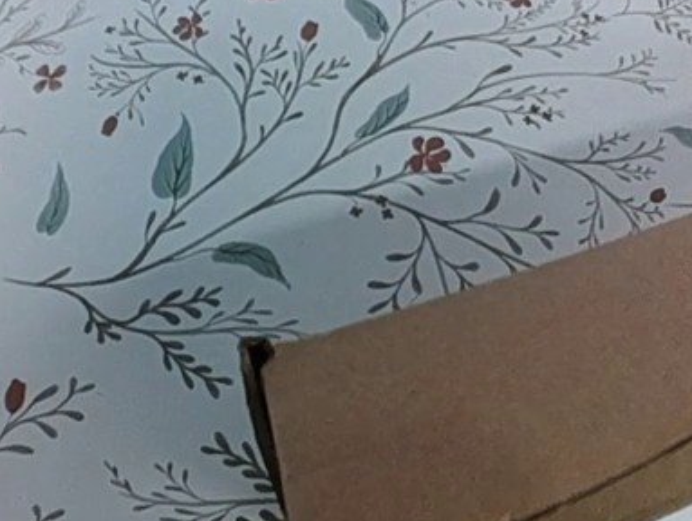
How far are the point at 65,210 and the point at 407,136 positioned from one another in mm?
123

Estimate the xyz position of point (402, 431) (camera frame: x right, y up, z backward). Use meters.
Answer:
(0.008, -0.023, -0.079)

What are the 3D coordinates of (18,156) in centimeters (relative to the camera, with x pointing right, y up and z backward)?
(-12.0, 3.8, -20.2)

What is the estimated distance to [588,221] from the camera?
212 mm

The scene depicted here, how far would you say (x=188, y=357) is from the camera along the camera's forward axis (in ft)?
0.620

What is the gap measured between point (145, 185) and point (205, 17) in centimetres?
7.3

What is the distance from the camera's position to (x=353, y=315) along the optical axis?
7.74 inches

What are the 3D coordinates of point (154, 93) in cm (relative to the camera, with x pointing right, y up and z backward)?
(-7.0, 6.1, -21.2)

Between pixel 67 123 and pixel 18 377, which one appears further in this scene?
pixel 67 123

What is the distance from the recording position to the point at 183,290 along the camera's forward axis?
195mm

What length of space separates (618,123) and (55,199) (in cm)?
21.4

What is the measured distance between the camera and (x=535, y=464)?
6.9 cm

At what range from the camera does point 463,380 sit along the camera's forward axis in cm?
8.5

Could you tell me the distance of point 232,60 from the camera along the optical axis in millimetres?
218

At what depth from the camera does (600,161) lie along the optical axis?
0.219 m

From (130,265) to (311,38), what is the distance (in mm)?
107

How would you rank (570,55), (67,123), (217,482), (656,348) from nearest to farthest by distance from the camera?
1. (656,348)
2. (217,482)
3. (67,123)
4. (570,55)

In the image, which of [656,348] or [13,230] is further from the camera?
[13,230]

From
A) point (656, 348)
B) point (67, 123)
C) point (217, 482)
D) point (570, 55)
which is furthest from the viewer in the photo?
point (570, 55)

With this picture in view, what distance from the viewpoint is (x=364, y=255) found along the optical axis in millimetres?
202

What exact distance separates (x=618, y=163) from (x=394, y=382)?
0.172m

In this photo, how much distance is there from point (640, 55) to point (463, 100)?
8.9 centimetres

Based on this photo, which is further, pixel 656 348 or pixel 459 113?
pixel 459 113
